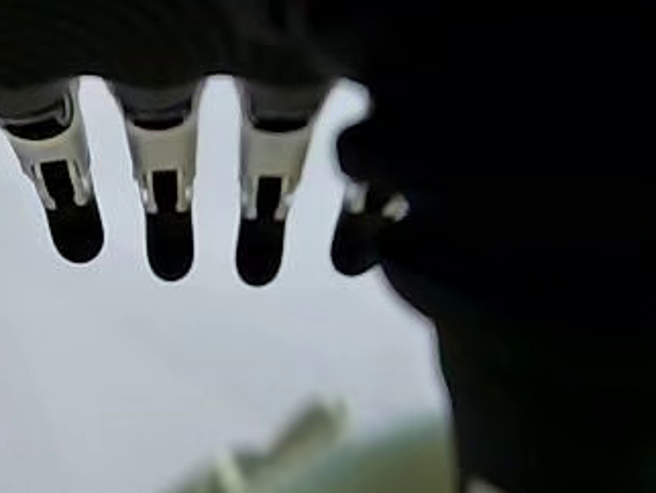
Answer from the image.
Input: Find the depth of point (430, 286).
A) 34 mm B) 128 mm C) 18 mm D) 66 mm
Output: D
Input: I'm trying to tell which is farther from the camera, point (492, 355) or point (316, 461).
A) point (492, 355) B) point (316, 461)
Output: B
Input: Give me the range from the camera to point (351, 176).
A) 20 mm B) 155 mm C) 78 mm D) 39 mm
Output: C
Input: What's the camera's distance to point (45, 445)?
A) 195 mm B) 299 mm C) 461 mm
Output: A
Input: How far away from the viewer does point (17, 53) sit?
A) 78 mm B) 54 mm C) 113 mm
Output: A
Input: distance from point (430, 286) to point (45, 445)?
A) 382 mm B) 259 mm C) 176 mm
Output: C
